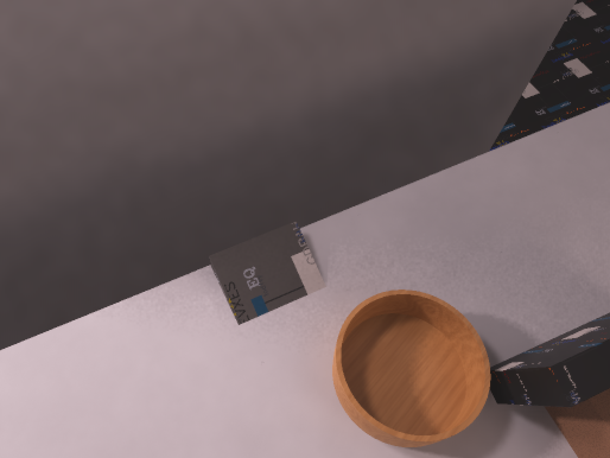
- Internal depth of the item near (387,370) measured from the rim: 4.1 centimetres
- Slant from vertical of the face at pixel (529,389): 0 deg
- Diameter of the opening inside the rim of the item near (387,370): 12.0 centimetres
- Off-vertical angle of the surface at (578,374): 75 deg
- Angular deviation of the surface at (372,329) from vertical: 90 deg
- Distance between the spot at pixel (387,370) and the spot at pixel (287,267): 13.4 centimetres
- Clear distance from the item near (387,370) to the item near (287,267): 4.5 centimetres
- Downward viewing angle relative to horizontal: 59 deg
